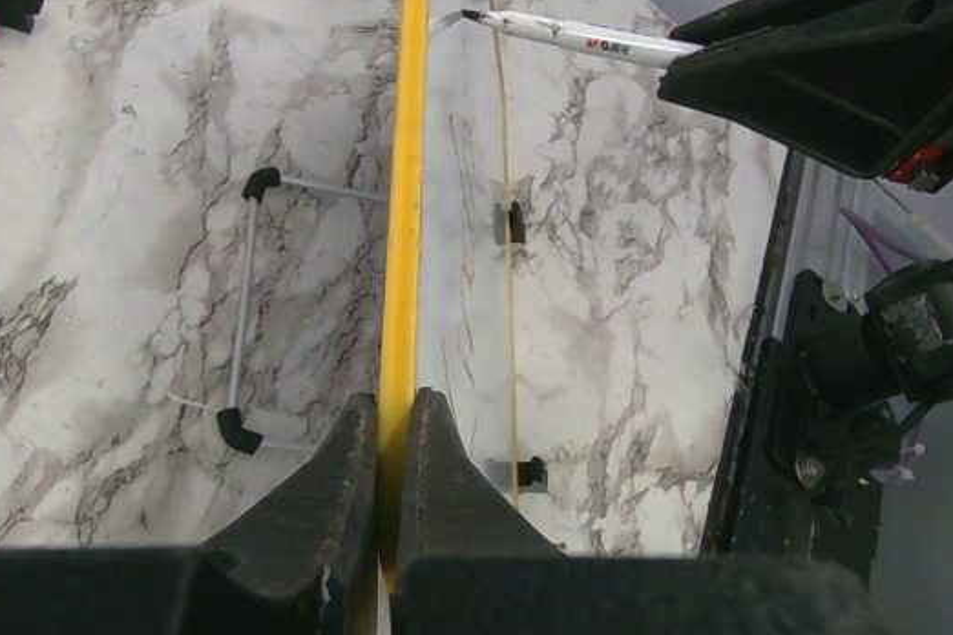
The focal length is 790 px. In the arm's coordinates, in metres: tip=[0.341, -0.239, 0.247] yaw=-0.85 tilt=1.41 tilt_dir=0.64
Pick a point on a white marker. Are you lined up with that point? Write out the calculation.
White marker: pixel (577, 37)
Spot straight below the gripper: (164, 598)
Offset right in the picture ~ 0.073 m
Offset up in the picture ~ 0.159 m
Picture right, in the arm's axes = (cos(yaw), sin(yaw)) = (cos(-0.85), sin(-0.85)) = (0.660, -0.751)
Picture up, in the arm's axes = (-sin(yaw), cos(yaw)) = (0.751, 0.660)
Move = offset right * picture right + offset up * picture up = 0.073 * (0.660, -0.751) + 0.159 * (0.751, 0.660) = (0.168, 0.050) m
New position = tip + move = (0.341, -0.239) + (0.168, 0.050) = (0.509, -0.189) m
Length of the move = sqrt(0.168**2 + 0.050**2) = 0.175 m
Lined up (within 0.02 m)? 0.175 >= 0.02, so no
